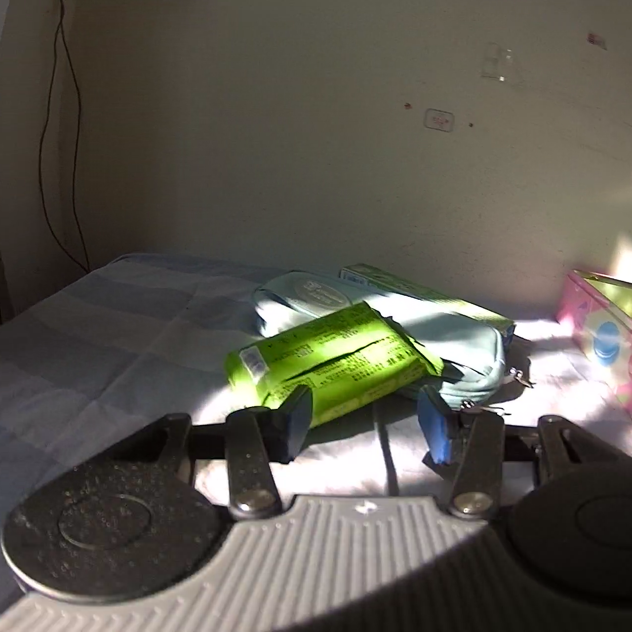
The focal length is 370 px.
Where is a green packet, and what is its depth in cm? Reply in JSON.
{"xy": [352, 356], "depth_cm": 23.5}
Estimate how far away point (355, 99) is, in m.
0.377
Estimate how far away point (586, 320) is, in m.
0.365
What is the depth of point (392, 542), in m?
0.052
